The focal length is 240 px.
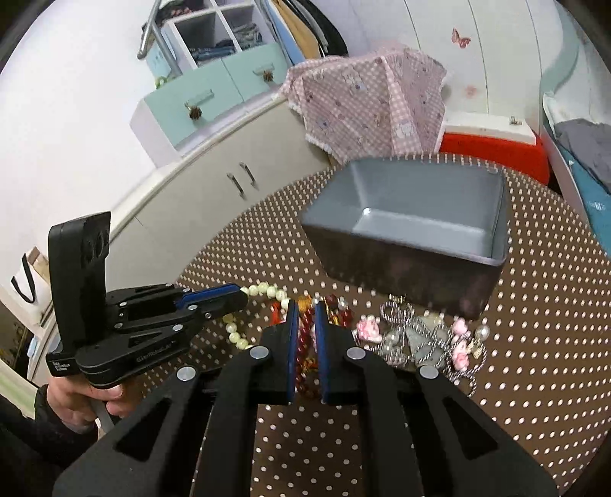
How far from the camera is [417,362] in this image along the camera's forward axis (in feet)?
0.417

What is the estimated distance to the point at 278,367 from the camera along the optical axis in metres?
0.072

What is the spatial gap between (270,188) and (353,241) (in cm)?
84.8

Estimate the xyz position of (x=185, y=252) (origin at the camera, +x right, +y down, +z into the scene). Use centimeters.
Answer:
(-40.0, 0.7, 72.1)

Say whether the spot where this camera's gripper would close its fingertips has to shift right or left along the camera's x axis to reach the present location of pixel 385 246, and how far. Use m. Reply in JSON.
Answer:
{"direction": "right", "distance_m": 0.047}

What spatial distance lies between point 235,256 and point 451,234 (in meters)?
0.244

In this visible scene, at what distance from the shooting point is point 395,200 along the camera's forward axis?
0.217m

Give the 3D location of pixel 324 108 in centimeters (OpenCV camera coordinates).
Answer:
(8.6, -62.2, 90.0)

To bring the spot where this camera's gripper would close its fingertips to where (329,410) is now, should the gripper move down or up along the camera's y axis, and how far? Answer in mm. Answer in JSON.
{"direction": "down", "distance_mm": 72}

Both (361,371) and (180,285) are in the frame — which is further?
(180,285)

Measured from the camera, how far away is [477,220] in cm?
16.9

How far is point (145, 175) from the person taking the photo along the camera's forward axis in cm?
93.6

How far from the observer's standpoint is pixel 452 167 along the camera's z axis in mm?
153

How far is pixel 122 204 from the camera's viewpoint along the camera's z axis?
0.764m

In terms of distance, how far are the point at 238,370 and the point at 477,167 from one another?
0.199m

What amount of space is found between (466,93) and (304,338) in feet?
5.243

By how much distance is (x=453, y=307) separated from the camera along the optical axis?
0.136m

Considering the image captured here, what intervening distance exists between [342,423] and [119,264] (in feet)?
2.371

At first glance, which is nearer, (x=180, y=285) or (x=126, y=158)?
(x=180, y=285)

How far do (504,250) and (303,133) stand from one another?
1.062m

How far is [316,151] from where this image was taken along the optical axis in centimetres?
109.4

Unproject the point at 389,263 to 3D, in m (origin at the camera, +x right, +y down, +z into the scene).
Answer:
(0.055, 0.009, 0.145)

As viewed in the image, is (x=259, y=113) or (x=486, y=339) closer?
(x=486, y=339)

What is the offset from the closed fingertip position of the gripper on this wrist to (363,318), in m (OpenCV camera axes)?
(0.044, 0.016, 0.041)

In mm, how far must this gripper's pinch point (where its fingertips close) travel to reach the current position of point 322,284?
81

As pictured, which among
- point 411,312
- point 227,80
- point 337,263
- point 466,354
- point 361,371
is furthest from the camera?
point 227,80

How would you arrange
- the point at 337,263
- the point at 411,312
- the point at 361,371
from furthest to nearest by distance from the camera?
the point at 337,263 > the point at 411,312 > the point at 361,371
